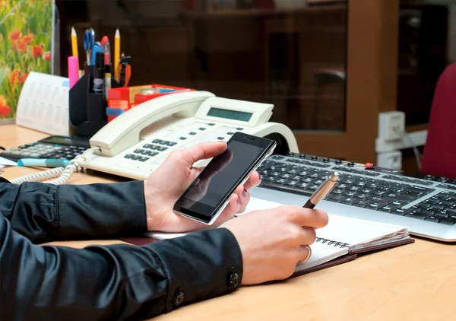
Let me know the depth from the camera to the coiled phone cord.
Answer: about 123.9 cm
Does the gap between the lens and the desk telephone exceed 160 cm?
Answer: no
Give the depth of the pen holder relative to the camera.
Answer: about 140.4 cm
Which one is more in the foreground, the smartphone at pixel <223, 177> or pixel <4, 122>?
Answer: the smartphone at pixel <223, 177>
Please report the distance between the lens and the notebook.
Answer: about 95.2 cm
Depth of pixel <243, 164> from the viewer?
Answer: about 98.2 cm
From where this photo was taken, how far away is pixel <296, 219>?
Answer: about 88.6 cm
